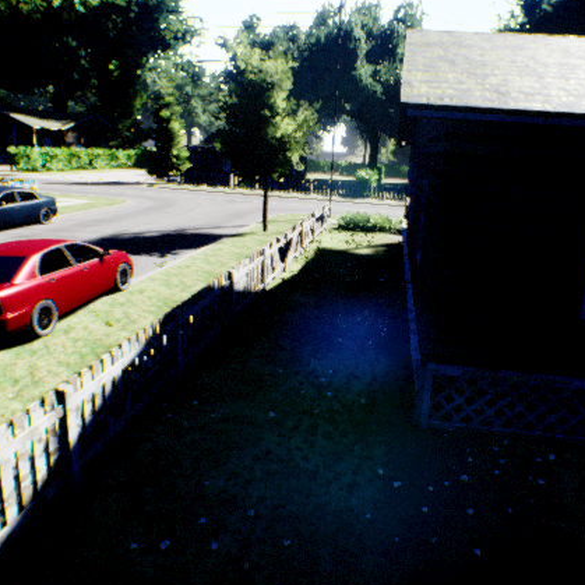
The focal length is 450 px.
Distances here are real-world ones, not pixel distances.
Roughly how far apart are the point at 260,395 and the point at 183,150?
3877 cm

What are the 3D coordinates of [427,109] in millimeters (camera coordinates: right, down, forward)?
(1379, -1851, 4232)

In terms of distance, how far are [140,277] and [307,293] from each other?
5.04 m

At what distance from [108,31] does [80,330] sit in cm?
6288

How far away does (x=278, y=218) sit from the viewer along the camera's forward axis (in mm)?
25225

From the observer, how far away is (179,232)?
67.9ft

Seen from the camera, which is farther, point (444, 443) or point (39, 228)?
point (39, 228)

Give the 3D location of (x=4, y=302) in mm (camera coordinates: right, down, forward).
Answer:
(-4864, 116, 8561)

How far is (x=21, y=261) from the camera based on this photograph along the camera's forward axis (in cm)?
925

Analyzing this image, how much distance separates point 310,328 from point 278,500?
5163 millimetres

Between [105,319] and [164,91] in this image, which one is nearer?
[105,319]

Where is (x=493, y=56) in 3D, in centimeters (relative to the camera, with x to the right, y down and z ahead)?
(324, -380, 653)

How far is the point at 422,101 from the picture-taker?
166 inches

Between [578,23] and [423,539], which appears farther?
[578,23]

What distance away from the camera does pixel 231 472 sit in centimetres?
584

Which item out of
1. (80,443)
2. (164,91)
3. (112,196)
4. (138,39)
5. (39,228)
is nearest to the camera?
(80,443)

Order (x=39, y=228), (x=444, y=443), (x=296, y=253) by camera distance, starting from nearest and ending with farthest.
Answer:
(x=444, y=443) < (x=296, y=253) < (x=39, y=228)

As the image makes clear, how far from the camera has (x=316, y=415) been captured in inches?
277

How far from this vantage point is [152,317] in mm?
10538

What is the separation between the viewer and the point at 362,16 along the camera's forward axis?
177ft

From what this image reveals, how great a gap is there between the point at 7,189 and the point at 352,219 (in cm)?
1497

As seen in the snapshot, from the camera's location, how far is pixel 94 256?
1110 centimetres

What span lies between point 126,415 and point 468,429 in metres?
4.86
